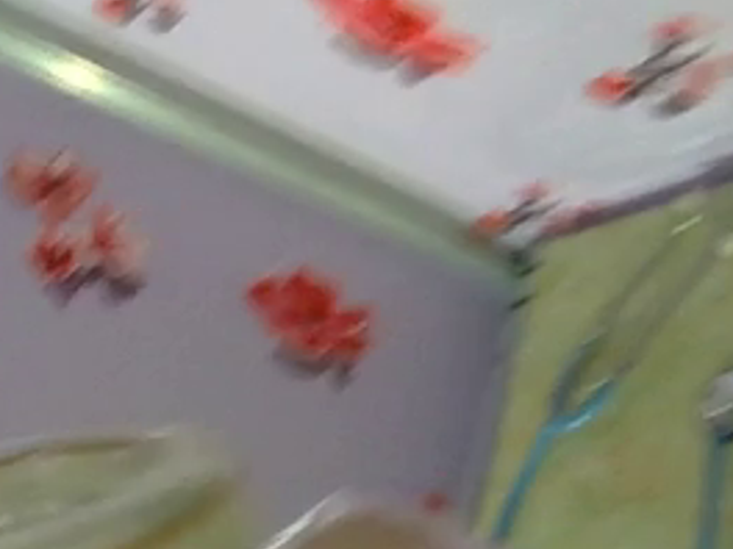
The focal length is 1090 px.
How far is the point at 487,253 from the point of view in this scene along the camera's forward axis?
3.191 ft

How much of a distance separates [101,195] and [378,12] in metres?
0.273

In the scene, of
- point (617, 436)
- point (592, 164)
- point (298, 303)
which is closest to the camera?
point (617, 436)

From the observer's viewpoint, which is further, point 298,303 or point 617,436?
point 298,303

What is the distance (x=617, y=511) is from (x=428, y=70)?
314mm

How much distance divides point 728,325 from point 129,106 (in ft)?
1.521

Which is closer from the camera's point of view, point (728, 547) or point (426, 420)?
point (728, 547)

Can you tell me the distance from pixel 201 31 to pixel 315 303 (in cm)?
25.2

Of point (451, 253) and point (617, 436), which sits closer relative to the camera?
point (617, 436)

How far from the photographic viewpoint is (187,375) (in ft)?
2.773

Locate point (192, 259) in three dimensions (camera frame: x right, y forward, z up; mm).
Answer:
(-141, 865, 12)

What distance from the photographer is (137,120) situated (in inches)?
33.82

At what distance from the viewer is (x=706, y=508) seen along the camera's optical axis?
656 millimetres

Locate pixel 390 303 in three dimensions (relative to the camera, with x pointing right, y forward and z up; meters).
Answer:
(0.018, 0.945, -0.025)

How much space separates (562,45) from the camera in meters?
0.694

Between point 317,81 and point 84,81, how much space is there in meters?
0.186

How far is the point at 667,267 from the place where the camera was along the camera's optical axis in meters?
0.774

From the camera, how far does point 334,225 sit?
3.058 feet

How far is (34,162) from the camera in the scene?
0.814m

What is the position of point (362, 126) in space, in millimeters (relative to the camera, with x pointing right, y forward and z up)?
(-5, 853, 116)

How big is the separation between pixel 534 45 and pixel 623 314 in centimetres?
20.9

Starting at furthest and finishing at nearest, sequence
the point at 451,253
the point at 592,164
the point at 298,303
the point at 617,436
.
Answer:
1. the point at 451,253
2. the point at 298,303
3. the point at 592,164
4. the point at 617,436

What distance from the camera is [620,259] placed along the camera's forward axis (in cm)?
82.4
